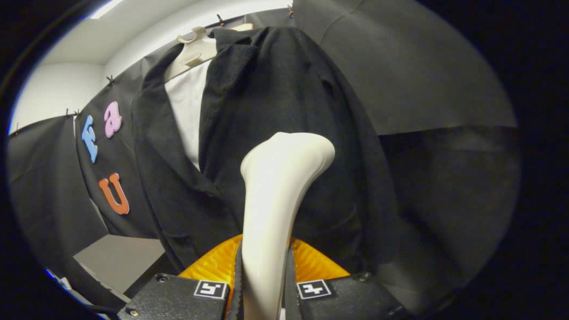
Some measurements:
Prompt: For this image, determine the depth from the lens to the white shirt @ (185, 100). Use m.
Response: about 0.216 m

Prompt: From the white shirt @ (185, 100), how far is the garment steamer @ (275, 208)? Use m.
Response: about 0.223 m

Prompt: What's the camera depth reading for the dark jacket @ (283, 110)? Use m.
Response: about 0.173 m

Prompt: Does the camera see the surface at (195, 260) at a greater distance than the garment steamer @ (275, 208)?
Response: yep

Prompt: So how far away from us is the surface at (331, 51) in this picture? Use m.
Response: about 0.346 m

